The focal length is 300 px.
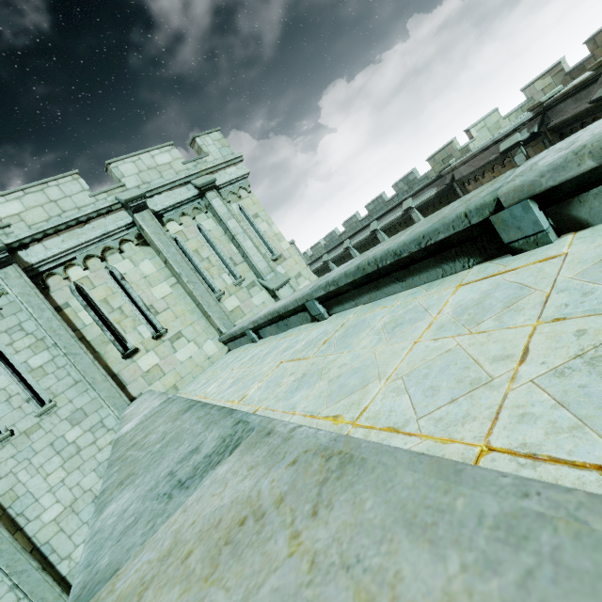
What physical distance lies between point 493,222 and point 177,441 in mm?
2886

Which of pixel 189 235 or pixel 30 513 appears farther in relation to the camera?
pixel 189 235

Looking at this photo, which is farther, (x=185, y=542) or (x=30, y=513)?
(x=30, y=513)

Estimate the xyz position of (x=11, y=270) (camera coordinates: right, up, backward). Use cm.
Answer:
(-726, 77, -755)

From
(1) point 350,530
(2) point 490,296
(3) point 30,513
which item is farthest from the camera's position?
(3) point 30,513

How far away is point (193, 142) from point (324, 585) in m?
13.4

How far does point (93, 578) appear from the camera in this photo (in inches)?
37.8

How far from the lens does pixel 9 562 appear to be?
641 cm

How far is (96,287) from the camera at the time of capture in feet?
29.0

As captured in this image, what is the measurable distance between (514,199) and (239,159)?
11.5 metres

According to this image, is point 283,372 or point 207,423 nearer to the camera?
point 207,423

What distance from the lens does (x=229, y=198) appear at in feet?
38.2

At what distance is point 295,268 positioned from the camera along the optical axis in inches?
485

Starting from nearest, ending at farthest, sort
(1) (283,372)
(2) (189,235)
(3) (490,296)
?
1. (3) (490,296)
2. (1) (283,372)
3. (2) (189,235)

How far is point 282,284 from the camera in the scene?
11.1m

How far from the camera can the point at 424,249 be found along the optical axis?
3162 mm

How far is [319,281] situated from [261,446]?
4235 mm

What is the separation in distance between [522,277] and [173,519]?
8.40 ft

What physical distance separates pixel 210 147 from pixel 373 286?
34.1 feet

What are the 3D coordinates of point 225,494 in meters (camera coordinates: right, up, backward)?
(-0.23, -0.58, -0.90)

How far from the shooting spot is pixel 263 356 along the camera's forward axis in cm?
570

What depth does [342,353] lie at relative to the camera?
316cm

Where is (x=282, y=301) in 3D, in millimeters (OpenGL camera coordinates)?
(-394, -10, -6461)
